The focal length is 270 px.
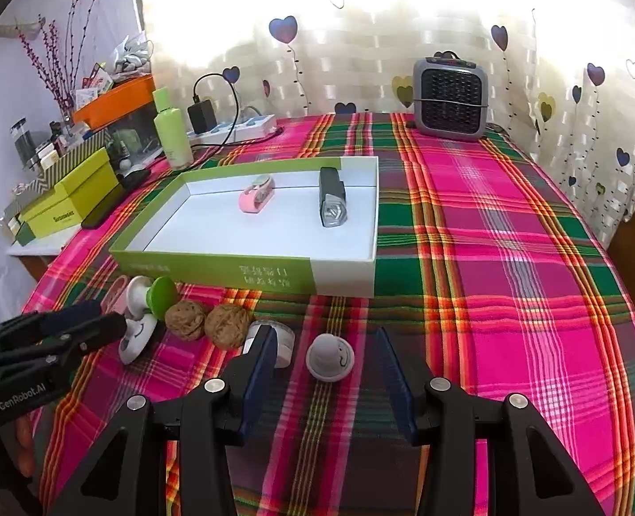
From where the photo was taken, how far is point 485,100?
0.296 meters

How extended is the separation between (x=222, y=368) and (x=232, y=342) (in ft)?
0.067

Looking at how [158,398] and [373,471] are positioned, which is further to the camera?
[158,398]

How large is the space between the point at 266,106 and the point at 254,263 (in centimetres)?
52.5

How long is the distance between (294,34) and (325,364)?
22.90 inches

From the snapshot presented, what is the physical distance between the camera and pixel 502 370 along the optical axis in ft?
0.396

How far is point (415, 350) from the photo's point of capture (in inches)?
5.65

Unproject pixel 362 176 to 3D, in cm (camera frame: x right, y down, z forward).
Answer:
(4.5, -8.2, 26.5)

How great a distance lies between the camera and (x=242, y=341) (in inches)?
6.11

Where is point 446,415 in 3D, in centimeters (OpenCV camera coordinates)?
(3.5, 4.3, 6.0)

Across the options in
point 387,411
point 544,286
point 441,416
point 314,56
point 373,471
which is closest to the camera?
point 441,416

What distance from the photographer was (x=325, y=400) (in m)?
0.131

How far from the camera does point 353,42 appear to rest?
424 millimetres

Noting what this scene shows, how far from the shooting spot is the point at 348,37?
416 mm

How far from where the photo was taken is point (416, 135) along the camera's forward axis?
379 mm

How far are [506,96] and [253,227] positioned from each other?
60.8 cm

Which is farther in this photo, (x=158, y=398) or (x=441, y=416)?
(x=158, y=398)
